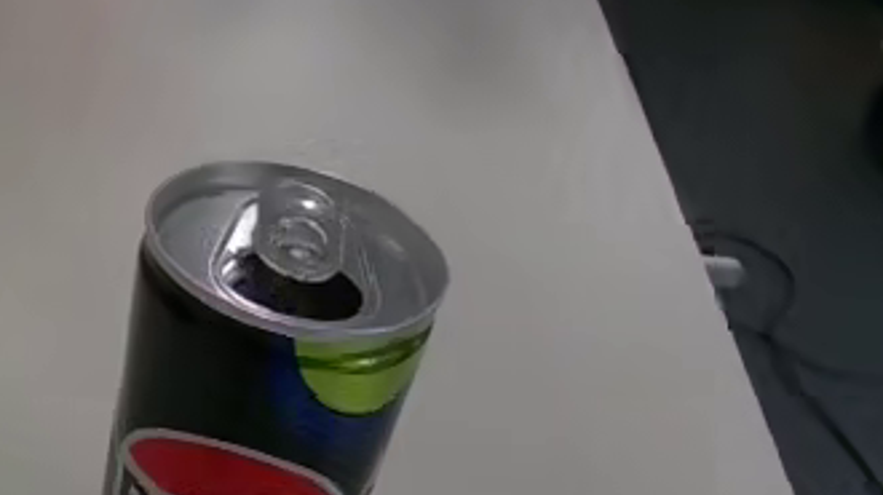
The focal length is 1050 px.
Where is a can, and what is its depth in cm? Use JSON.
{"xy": [268, 357], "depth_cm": 16.2}
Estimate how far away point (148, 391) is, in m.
0.18
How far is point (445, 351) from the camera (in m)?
0.35
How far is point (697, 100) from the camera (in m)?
3.10
